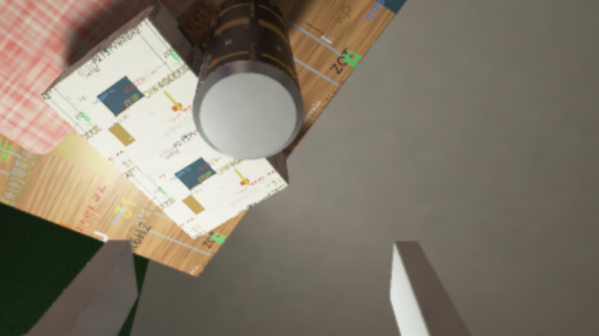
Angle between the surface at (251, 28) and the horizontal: 90 deg
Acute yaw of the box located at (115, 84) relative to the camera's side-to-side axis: 57 deg
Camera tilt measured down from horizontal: 55 deg
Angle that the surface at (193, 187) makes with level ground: 0 deg
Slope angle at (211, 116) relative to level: 0 deg
